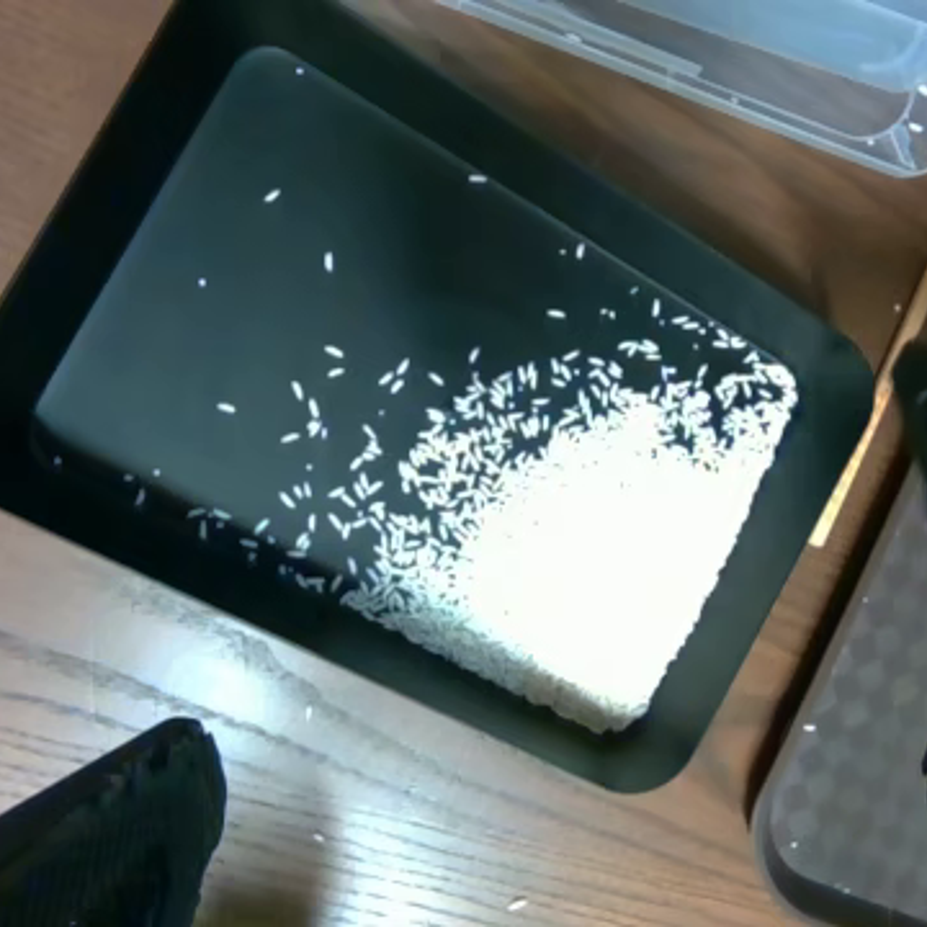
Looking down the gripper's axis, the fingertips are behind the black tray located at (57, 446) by 0.19 meters.
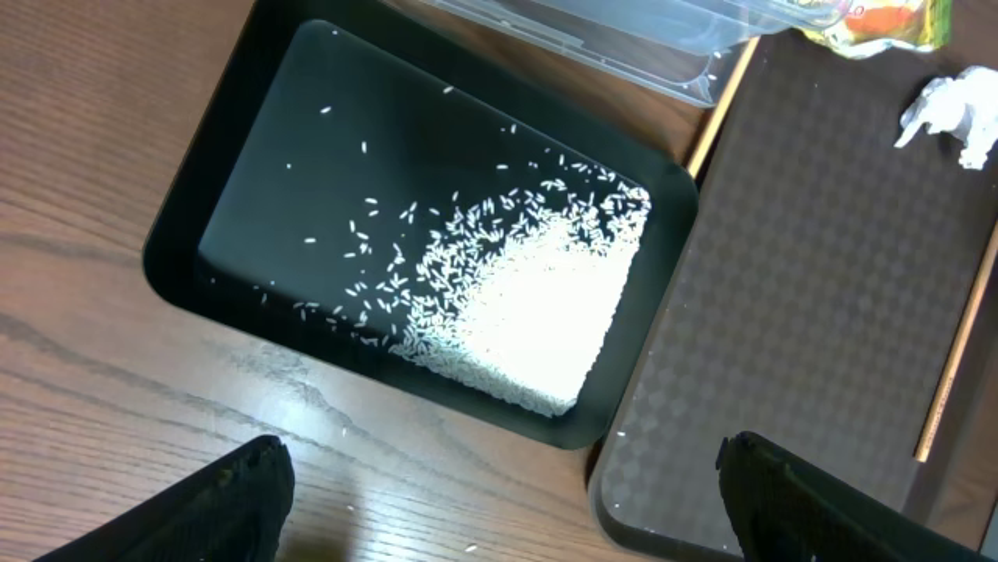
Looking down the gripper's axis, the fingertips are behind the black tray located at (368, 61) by 0.26 meters.
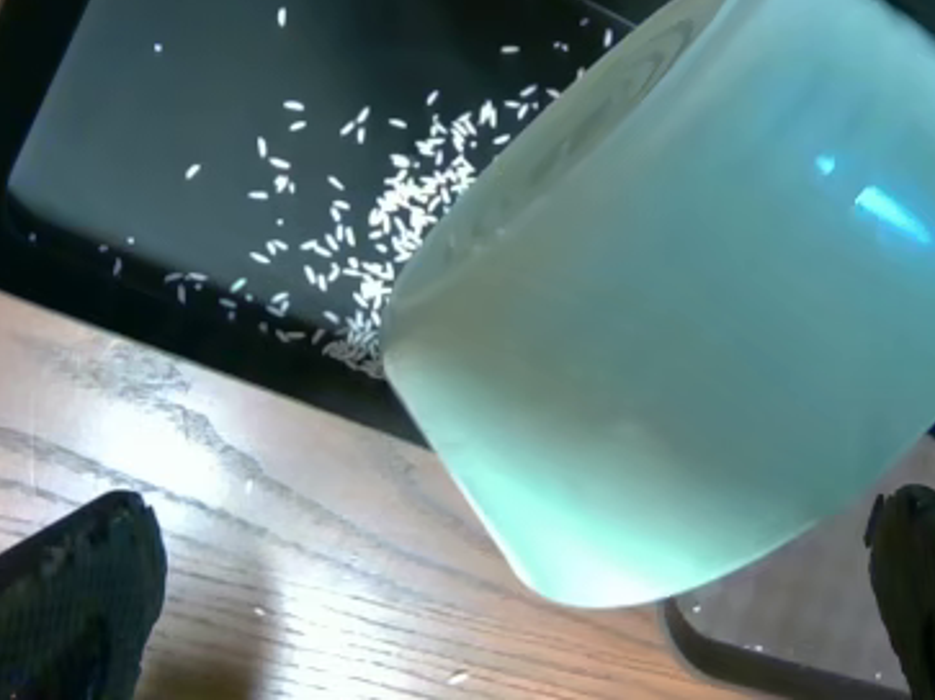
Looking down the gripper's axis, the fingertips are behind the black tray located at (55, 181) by 0.20 meters.
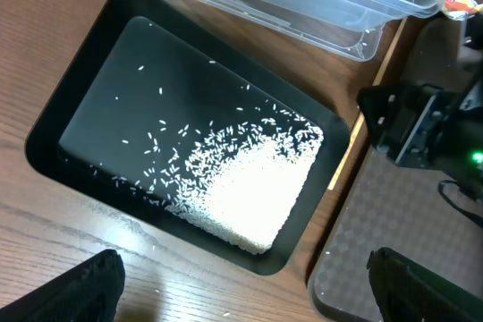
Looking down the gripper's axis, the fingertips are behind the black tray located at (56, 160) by 0.19 meters.
